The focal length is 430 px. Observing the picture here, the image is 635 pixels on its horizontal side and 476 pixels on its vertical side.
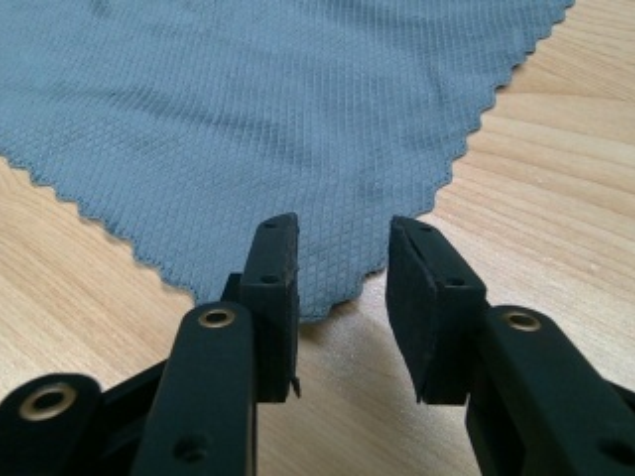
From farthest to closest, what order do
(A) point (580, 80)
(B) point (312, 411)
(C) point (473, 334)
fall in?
(A) point (580, 80)
(B) point (312, 411)
(C) point (473, 334)

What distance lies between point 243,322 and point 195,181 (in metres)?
0.093

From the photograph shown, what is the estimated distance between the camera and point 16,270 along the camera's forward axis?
0.435 feet

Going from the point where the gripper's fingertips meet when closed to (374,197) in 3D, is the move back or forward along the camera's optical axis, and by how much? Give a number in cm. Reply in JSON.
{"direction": "forward", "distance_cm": 3.1}

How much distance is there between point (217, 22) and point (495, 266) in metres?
0.158

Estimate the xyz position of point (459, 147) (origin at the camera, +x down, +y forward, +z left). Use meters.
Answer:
(-0.032, 0.153, -0.050)

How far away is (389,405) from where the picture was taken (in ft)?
0.364

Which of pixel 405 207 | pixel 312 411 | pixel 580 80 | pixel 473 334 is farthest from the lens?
pixel 580 80

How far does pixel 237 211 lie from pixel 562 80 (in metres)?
0.137

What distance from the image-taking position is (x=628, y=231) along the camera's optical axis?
0.136m

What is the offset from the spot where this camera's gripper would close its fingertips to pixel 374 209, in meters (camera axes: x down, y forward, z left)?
(-0.016, 0.029, -0.012)

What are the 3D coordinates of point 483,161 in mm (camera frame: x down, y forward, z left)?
(-27, 150, -57)

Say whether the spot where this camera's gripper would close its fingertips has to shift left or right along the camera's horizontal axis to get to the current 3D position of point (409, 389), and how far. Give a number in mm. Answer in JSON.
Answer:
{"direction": "right", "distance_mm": 17}

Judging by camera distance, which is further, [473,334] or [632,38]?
[632,38]

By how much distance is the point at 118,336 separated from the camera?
0.399 ft

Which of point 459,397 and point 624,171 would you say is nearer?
point 459,397

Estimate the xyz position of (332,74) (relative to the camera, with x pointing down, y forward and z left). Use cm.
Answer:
(-6.6, 17.4, -0.6)

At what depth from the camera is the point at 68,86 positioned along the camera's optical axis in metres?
0.175

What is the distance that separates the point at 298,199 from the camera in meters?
0.144

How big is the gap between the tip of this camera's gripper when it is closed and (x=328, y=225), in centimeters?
2.8

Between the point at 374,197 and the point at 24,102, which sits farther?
the point at 24,102

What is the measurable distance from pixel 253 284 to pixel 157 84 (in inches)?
5.38

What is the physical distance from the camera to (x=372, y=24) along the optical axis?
190 millimetres

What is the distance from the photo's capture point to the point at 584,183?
0.145 meters

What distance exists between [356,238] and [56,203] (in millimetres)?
103

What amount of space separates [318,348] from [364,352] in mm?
13

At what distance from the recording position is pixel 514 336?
65 millimetres
